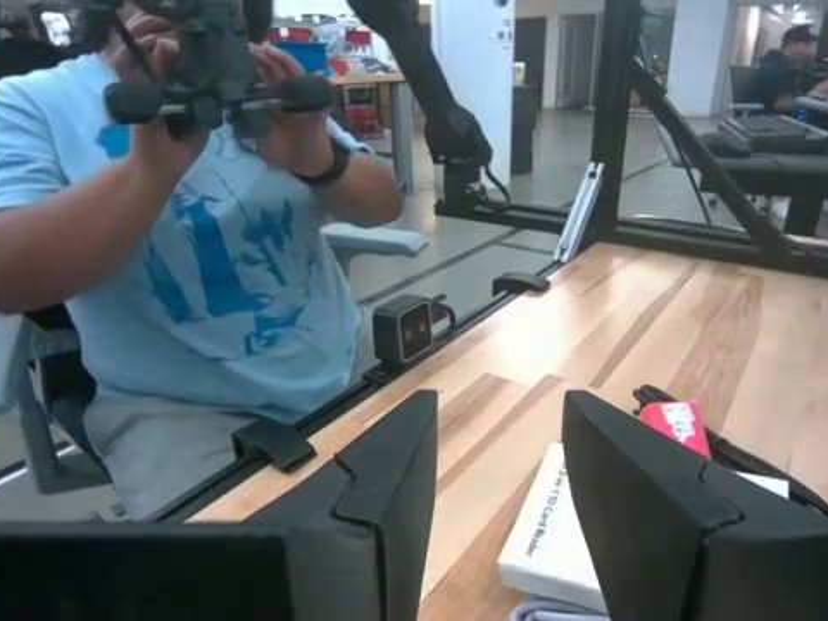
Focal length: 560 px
[INFO] the red charger position wrt fingertips: 12.2 centimetres to the right, then 11.8 centimetres down, then 19.0 centimetres forward
